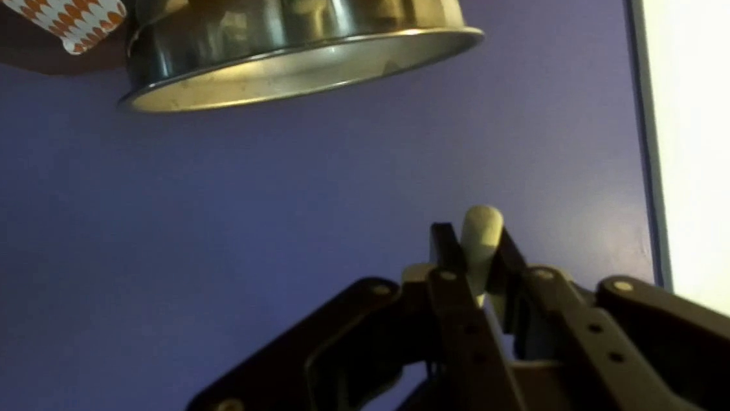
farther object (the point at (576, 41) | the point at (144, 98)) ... The point at (576, 41)
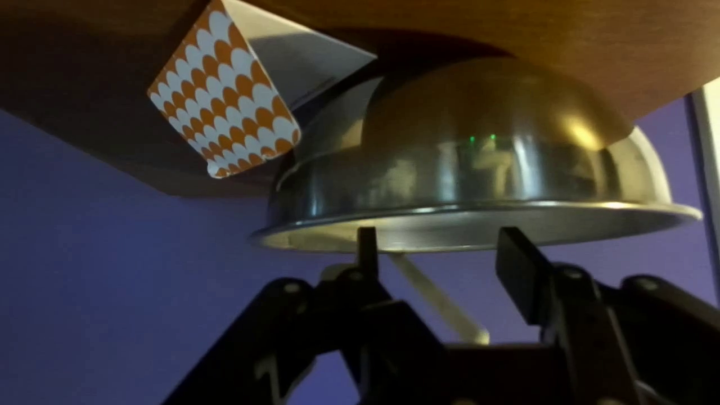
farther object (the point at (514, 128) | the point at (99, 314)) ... The point at (99, 314)
